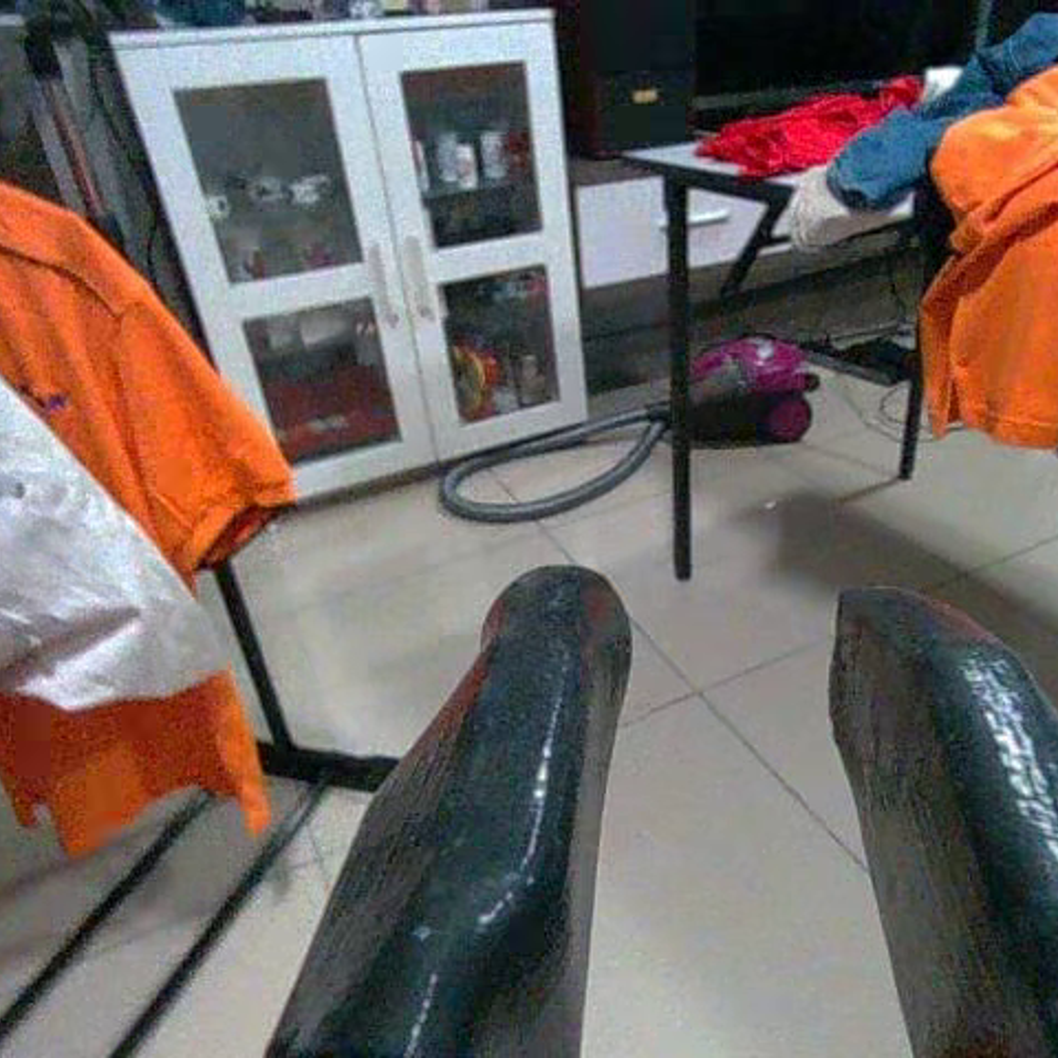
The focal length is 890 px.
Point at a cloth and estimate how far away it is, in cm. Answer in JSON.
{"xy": [790, 142], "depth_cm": 104.7}
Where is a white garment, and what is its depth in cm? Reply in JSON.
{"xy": [69, 616], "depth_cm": 64.6}
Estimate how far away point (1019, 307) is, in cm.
74.5
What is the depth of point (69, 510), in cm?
63.6
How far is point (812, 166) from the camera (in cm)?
101.9
